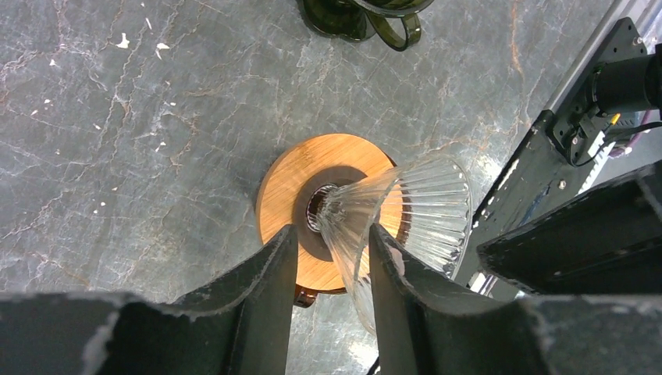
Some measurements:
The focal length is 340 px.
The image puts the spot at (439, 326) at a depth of 2 in.
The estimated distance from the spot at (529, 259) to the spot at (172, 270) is 10 in.
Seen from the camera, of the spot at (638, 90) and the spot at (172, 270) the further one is the spot at (638, 90).
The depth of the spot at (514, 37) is 15 in.
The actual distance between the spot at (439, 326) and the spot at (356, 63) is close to 12 in.
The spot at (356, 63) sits 12 in from the camera.
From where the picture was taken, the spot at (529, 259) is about 6 in away.
